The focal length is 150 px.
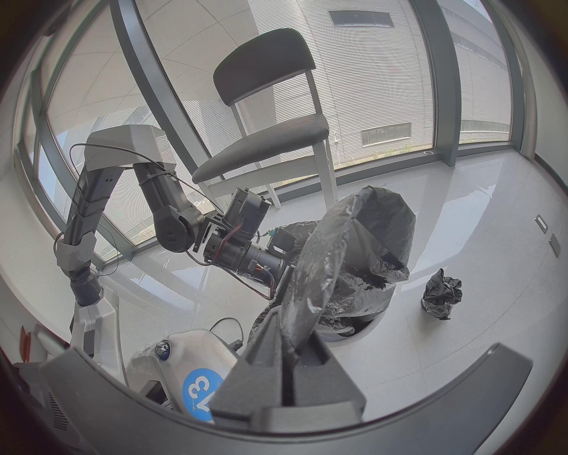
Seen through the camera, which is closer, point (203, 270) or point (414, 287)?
point (414, 287)

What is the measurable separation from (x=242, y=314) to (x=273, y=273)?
0.397 meters

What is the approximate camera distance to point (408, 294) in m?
0.367

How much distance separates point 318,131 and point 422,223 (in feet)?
1.895

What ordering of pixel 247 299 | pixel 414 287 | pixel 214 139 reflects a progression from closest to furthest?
pixel 414 287 → pixel 247 299 → pixel 214 139

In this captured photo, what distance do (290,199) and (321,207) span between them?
211 millimetres

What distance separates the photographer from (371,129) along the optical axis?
0.684 metres

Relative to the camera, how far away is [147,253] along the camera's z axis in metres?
1.163

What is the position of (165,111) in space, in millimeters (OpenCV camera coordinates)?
(-530, -522, 471)

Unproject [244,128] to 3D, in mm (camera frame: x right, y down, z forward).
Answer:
(-179, -455, 614)

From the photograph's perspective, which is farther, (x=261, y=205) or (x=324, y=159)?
(x=324, y=159)

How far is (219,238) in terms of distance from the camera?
23.8 cm

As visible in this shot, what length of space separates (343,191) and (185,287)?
102.9 centimetres

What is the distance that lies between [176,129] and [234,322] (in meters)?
0.869

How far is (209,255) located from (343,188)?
78.6 centimetres

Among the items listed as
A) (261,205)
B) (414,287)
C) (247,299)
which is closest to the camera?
(261,205)

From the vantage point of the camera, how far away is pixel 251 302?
557 millimetres

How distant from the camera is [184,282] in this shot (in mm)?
762

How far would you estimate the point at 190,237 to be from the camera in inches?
9.03

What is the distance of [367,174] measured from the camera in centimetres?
79.4

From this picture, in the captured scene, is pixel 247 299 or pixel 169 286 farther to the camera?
pixel 169 286

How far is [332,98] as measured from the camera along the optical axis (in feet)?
1.952

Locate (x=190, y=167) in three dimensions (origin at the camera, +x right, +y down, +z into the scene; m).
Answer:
(-0.465, -0.300, 0.660)
